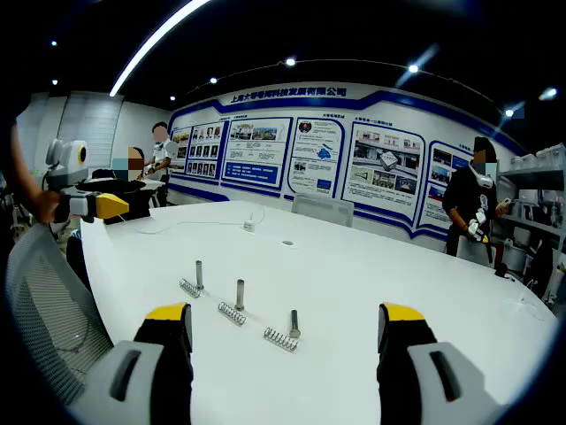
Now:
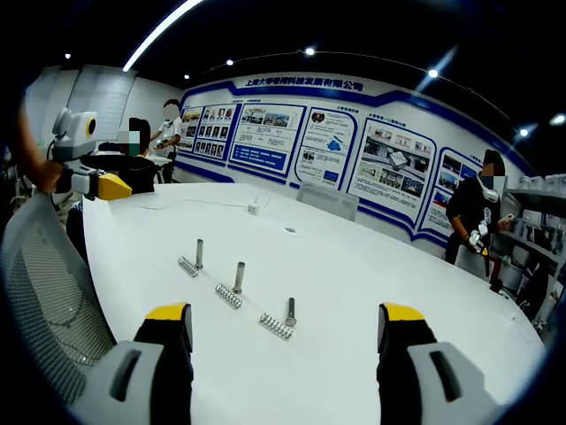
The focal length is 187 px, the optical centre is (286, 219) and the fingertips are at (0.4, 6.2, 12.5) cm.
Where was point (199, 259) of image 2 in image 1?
[199, 280]
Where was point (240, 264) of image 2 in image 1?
[240, 281]
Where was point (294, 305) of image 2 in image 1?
[297, 317]
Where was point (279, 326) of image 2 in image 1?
[283, 338]
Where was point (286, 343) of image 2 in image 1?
[292, 354]
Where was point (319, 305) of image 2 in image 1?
[321, 314]
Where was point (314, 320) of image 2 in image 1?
[317, 329]
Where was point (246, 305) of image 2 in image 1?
[249, 320]
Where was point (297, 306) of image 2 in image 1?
[300, 318]
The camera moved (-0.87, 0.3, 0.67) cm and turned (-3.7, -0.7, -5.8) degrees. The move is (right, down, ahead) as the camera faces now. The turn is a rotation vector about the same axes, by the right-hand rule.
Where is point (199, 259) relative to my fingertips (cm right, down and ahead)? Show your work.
Match in image 1: (199, 280)
Lens distortion: too large to triangulate
Depth ≈ 31.4 cm
Right of the camera ≈ -16.1 cm
Down from the camera ≈ 7.5 cm
Offset = (right, down, depth) − fingertips = (-16.1, 7.5, 31.4) − (0.4, 6.2, 12.5) = (-16.5, 1.3, 18.9) cm
Between the fingers? no
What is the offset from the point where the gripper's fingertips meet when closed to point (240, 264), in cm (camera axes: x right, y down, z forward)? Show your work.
Match in image 1: (240, 281)
Lens distortion: small
With the camera's turn undone = (240, 281) rotated by (3.7, 0.7, 5.8) degrees = (238, 263)
Parallax in x = 238 − 240 = -2 px, too small to triangulate
Depth ≈ 28.0 cm
Right of the camera ≈ -7.1 cm
Down from the camera ≈ 7.0 cm
Offset = (right, down, depth) − fingertips = (-7.1, 7.0, 28.0) − (0.4, 6.2, 12.5) = (-7.5, 0.8, 15.5) cm
Between the fingers? no
